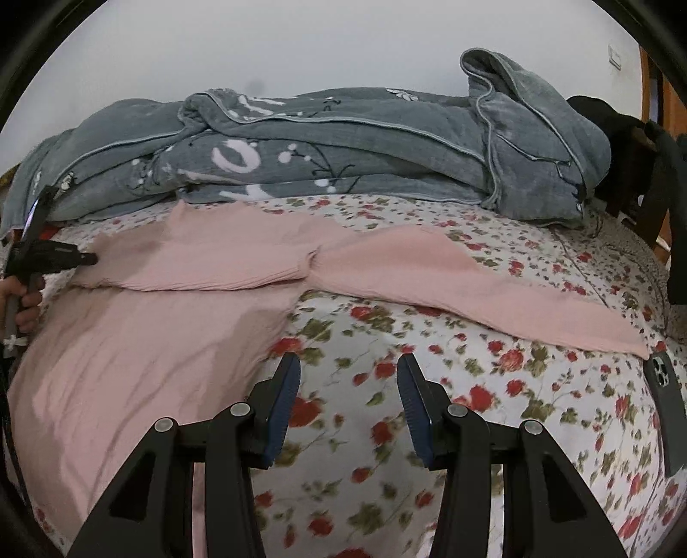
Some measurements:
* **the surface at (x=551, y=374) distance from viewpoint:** 14.8 cm
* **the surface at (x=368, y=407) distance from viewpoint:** 13.6 cm
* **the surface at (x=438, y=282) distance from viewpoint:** 22.6 cm
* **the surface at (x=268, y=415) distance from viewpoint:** 7.5 cm
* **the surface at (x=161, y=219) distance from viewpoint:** 39.7 cm
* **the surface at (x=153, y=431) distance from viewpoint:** 5.8 cm
